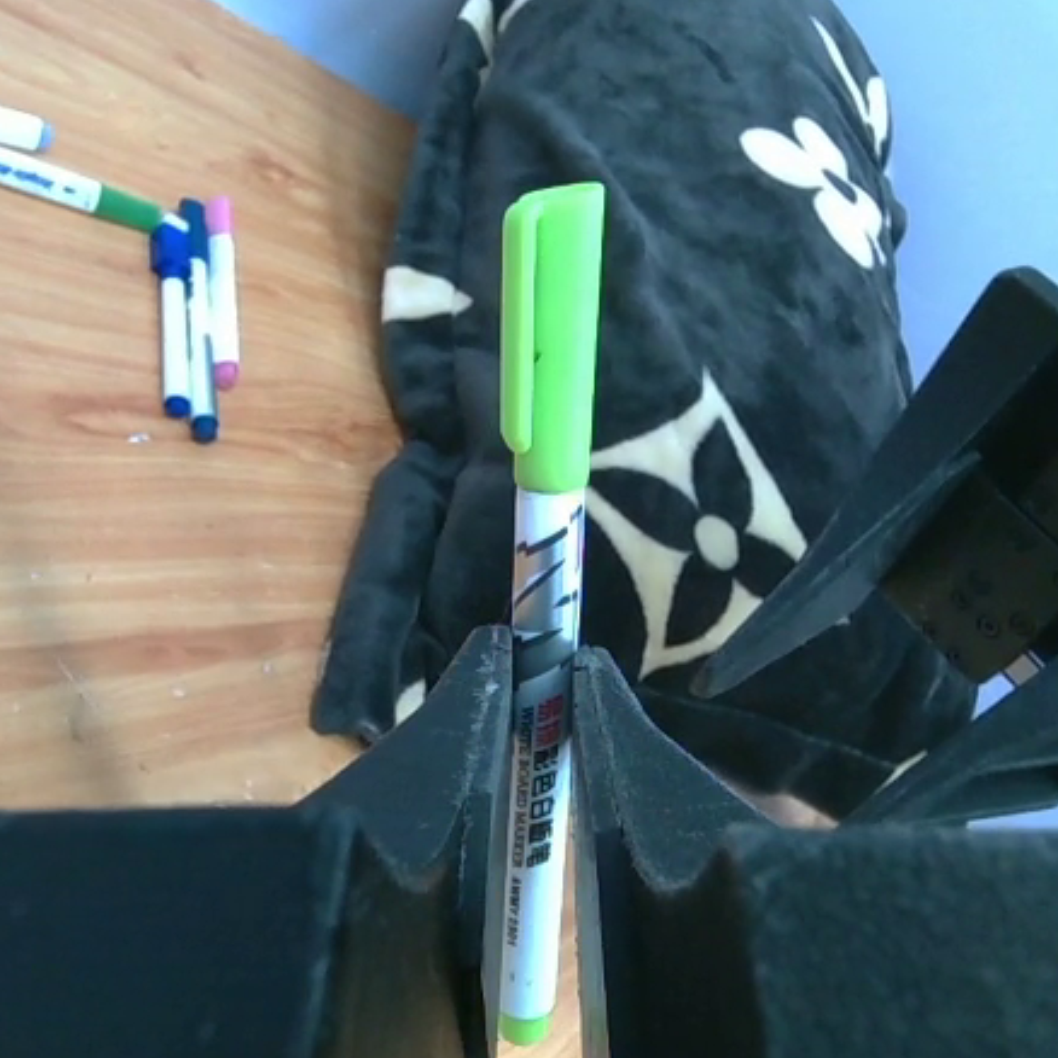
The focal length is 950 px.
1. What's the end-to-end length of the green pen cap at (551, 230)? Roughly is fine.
4 centimeters
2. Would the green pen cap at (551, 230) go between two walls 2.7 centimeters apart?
Yes
